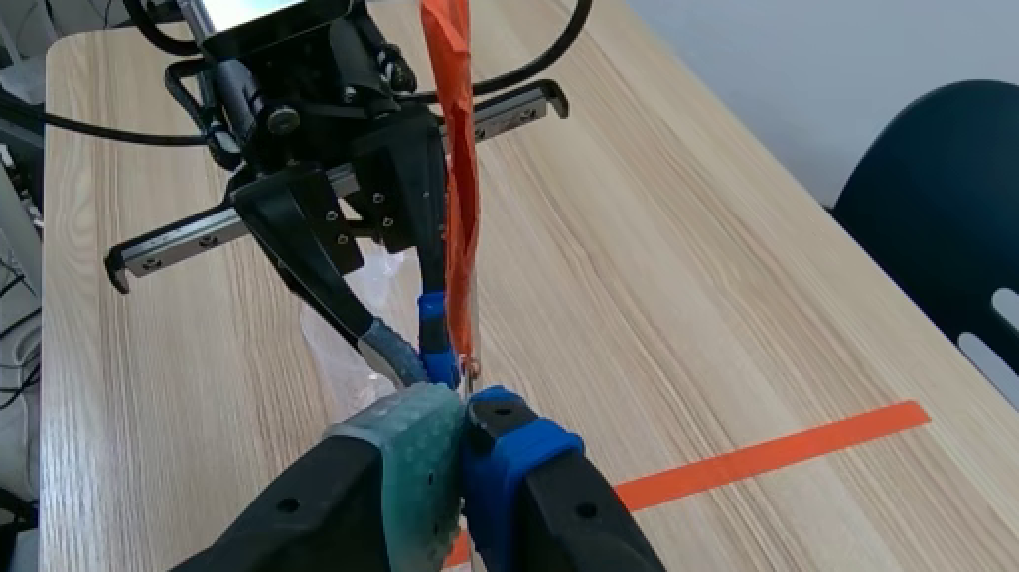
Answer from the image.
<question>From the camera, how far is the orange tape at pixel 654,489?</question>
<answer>Depth: 0.467 m.</answer>
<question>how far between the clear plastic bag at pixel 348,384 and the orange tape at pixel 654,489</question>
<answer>approx 0.199 m</answer>
